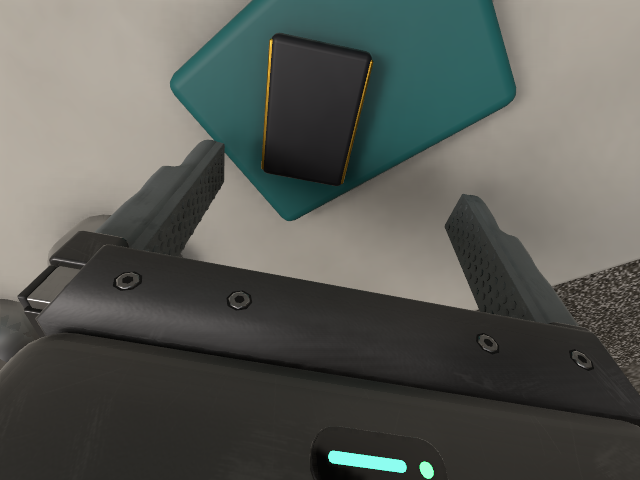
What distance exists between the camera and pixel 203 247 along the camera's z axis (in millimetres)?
242

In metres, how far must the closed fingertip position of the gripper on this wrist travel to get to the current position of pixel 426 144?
0.051

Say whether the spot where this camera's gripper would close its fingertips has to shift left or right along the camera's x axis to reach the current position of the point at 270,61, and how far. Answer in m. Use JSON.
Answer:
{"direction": "left", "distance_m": 0.031}

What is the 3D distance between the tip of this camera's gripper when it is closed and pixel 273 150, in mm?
38

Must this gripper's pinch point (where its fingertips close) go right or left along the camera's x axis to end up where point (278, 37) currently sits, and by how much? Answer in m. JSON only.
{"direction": "left", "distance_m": 0.027}

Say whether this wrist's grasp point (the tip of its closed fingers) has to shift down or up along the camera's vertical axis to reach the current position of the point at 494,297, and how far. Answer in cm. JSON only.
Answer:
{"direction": "down", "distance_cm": 4.5}

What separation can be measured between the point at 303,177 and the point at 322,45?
59 mm

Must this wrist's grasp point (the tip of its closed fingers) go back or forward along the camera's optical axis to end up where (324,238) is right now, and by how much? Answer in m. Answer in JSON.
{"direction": "forward", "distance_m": 0.079}

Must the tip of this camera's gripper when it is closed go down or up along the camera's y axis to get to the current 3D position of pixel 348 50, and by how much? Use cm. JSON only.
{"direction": "up", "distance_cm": 5.1}

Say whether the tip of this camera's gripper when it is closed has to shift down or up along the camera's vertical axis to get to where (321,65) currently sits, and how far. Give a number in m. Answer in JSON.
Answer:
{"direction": "up", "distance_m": 0.046}

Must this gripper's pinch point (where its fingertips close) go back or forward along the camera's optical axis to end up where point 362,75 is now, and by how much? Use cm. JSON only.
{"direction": "back", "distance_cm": 1.9}

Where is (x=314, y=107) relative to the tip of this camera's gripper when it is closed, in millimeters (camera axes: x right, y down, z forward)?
(-13, -34, -10)

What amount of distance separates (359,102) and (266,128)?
0.044 meters

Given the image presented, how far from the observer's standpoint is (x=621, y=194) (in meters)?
0.195

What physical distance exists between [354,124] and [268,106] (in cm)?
3.9

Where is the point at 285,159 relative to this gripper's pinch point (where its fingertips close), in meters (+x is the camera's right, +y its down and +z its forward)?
(-0.027, -0.015, 0.006)

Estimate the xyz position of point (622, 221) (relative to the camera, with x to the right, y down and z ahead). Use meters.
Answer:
(0.198, -0.012, 0.207)

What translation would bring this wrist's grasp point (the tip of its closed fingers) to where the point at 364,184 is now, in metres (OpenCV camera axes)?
(0.018, -0.010, 0.050)

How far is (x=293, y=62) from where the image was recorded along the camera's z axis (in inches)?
5.09

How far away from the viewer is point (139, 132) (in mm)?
188
